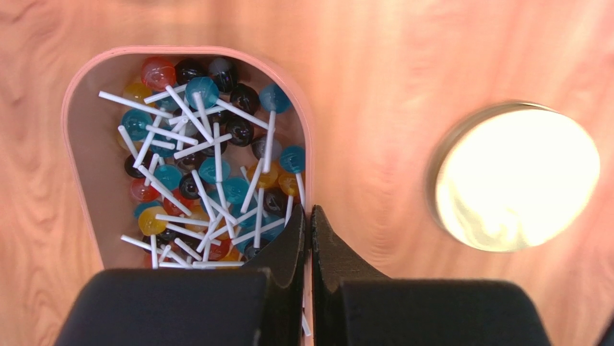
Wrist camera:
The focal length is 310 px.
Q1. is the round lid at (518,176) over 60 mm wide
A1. yes

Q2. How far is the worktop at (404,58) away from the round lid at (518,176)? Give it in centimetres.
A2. around 8.6 cm

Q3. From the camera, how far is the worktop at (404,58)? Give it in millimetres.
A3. around 155 mm

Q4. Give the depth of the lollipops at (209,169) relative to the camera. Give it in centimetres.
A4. around 15.2 cm

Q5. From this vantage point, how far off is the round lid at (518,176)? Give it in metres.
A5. around 0.163 m

